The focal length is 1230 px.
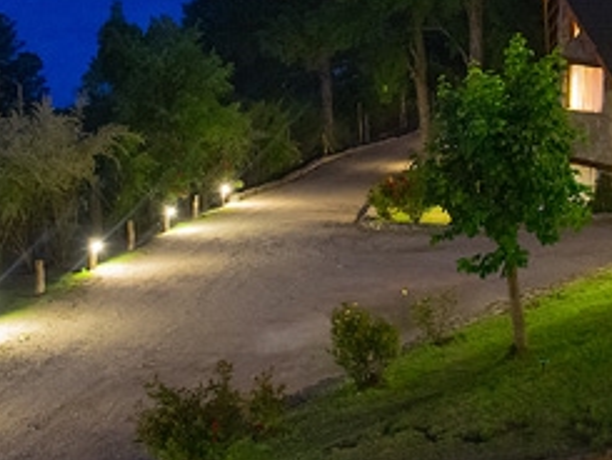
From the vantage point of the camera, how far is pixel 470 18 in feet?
151

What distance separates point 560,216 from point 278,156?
1186 inches

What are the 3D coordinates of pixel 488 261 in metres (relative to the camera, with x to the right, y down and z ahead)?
(2.25, 0.38, 15.24)

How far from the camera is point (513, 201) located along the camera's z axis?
14880 millimetres

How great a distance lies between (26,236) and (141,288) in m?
5.44

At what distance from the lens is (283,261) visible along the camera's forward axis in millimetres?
27004

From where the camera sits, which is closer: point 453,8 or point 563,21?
point 563,21

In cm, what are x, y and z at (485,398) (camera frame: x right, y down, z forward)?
(200, 186, 1386)

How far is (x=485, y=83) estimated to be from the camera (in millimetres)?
14868

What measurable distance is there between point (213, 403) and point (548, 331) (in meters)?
5.46

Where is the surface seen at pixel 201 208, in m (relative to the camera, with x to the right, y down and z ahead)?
(-3.09, -0.64, 36.64)

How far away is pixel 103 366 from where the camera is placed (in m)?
19.2

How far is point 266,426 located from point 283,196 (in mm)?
24969

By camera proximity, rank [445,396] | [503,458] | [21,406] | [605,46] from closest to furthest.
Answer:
[503,458] → [445,396] → [21,406] → [605,46]

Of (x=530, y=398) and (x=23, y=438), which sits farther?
(x=23, y=438)

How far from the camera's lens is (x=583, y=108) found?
35.7 metres

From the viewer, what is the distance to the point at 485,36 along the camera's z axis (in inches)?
1904

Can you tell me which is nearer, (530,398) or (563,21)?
(530,398)

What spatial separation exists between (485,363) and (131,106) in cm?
2307

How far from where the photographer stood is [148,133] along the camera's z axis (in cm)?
3679

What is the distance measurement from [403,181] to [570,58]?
26.2 feet

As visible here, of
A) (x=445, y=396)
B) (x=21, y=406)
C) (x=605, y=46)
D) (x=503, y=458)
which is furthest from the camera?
(x=605, y=46)

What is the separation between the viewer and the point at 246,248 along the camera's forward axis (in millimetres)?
28802
